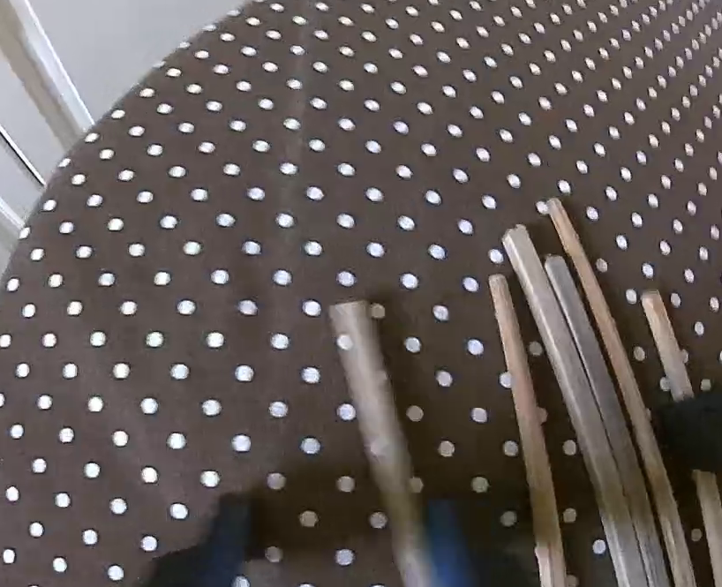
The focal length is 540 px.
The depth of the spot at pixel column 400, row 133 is 6.3 inches.
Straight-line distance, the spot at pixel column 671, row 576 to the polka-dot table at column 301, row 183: 5.8 inches.
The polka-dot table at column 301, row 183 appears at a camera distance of 5.9 inches.
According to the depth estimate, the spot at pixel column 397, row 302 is 5.4 inches from the camera.
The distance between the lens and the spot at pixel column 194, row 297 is 5.3 inches.
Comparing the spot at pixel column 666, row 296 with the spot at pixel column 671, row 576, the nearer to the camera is the spot at pixel column 671, row 576.
